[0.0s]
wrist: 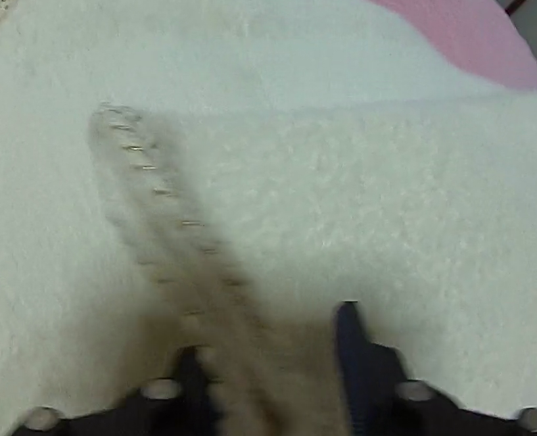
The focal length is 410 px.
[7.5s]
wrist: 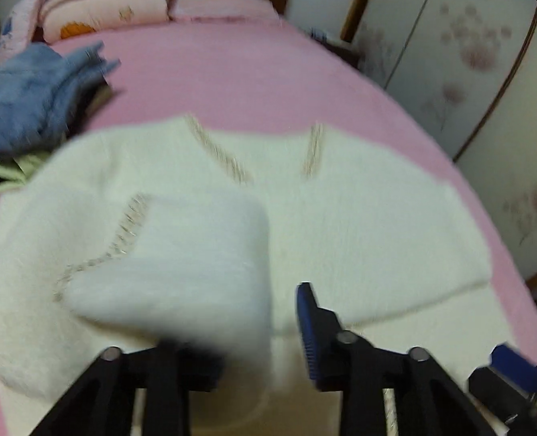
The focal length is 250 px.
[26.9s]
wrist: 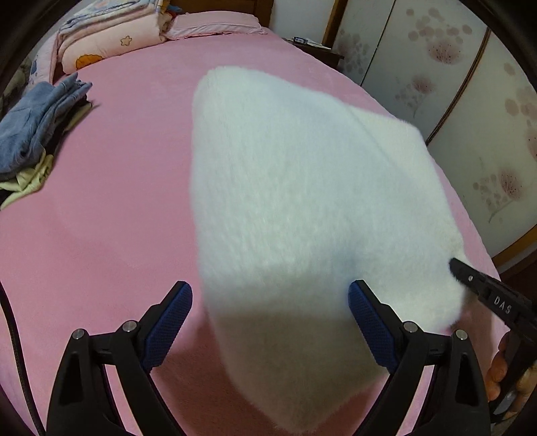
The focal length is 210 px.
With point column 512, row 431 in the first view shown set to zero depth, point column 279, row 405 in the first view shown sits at 4.2 cm.
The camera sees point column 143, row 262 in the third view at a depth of 12.6 cm.
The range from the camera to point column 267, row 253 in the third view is 11.2 cm.
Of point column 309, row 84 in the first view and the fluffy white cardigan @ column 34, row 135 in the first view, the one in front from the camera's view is the fluffy white cardigan @ column 34, row 135 in the first view.
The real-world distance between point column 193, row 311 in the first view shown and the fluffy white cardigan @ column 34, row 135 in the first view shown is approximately 8.2 cm.
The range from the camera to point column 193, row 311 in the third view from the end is 11.0 cm.
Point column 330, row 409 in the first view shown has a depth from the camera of 10.4 cm.
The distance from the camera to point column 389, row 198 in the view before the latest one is 26.4 cm.
